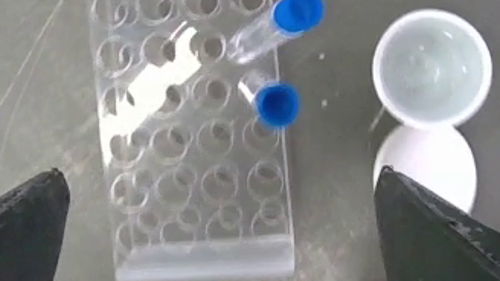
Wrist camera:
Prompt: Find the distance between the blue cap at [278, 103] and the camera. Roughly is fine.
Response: 190 millimeters

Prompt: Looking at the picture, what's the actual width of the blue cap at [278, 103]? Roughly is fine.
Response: 13 millimeters

